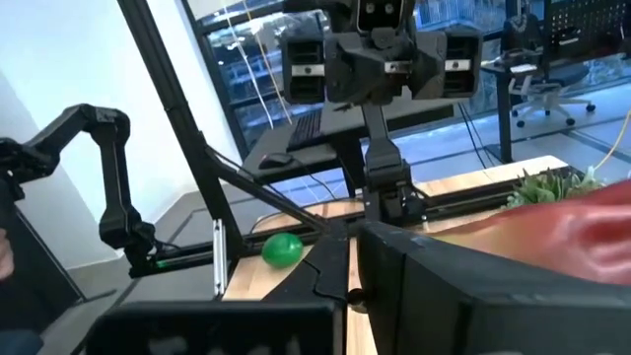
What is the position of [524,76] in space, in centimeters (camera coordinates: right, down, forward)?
(132.2, -66.1, 206.7)

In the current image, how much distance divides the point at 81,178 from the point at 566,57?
11.192 feet

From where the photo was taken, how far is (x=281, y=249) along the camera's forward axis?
2.026 ft

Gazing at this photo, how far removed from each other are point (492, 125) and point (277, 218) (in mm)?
3103

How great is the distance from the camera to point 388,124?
0.974m

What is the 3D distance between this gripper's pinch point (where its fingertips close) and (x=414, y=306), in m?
0.054

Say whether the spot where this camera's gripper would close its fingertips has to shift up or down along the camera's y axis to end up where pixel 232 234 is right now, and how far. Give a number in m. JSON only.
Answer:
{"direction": "down", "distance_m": 0.105}

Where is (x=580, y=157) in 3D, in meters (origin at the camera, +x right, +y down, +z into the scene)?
(1.910, -0.149, 2.333)

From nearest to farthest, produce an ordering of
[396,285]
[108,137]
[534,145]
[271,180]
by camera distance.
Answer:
[396,285]
[108,137]
[271,180]
[534,145]

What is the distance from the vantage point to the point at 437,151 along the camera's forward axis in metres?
3.083

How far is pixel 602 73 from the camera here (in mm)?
3112

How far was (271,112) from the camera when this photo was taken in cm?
373.6

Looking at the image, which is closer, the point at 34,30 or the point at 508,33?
the point at 34,30

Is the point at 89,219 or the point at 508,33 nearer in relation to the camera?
the point at 89,219

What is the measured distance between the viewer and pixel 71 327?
6.699ft

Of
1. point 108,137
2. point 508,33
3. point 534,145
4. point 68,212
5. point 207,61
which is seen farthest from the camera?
point 207,61

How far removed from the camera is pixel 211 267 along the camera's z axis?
71.5 centimetres

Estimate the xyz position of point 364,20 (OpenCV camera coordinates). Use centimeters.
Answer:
(3.7, -13.8, 27.8)

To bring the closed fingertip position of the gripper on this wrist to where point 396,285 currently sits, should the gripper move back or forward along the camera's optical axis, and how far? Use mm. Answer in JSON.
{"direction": "back", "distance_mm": 43}

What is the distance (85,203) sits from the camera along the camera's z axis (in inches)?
97.16

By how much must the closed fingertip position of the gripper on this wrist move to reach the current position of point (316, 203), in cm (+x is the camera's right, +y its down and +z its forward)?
(-2.3, 5.2, 75.7)

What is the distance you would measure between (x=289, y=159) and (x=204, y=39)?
3.029 metres

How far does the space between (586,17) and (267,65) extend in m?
2.770

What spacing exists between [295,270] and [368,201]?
675 mm

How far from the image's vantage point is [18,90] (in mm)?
2044

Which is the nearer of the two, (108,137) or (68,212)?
(108,137)

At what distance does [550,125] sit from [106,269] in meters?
4.123
